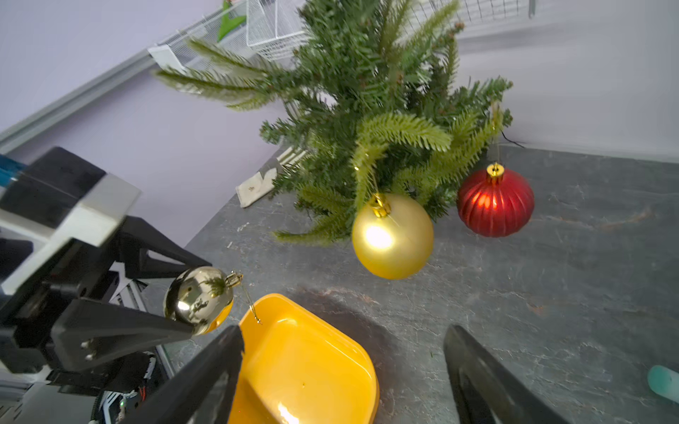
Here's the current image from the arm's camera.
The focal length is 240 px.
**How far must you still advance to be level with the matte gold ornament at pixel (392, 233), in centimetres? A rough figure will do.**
Roughly 6 cm ahead of the tips.

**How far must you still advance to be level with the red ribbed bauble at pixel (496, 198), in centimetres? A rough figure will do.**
Roughly 11 cm ahead of the tips.

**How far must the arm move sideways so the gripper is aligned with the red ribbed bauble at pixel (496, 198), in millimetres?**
Approximately 118 mm right.

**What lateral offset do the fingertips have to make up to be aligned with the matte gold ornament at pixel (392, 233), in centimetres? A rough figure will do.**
My estimate is 3 cm right.

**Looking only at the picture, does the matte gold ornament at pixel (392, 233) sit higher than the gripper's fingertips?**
Yes.

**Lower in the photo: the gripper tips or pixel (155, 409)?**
In the photo, pixel (155, 409) appears lower than the gripper tips.

